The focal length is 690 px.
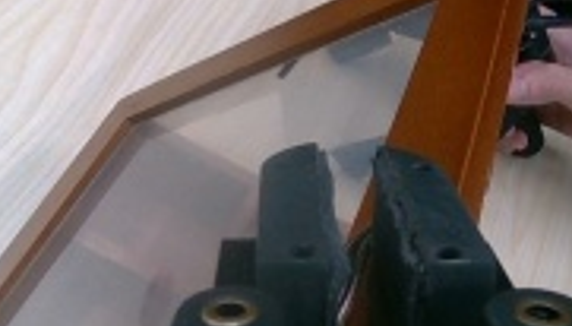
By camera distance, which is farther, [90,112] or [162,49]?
[162,49]

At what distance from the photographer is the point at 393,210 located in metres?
0.090

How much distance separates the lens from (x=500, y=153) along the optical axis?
0.457 m

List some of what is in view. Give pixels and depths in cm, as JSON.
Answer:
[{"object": "lid", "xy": [466, 52], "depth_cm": 16.4}]

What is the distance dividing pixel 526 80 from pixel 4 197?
0.881ft

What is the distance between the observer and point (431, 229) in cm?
8.4

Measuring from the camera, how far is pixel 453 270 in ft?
0.249

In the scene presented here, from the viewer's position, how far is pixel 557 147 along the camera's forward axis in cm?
48.0

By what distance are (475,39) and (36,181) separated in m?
0.247

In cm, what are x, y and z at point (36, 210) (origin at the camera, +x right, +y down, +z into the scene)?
(-12.1, 2.3, 33.0)

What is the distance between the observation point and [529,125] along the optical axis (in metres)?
0.417

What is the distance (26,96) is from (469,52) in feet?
0.900

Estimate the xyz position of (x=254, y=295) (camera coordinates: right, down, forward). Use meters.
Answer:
(-0.003, 0.014, 0.075)

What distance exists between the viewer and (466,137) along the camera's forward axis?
13.1 cm

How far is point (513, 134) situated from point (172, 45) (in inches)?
8.56

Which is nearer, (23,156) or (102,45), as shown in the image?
(23,156)

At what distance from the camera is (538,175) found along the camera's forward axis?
458mm
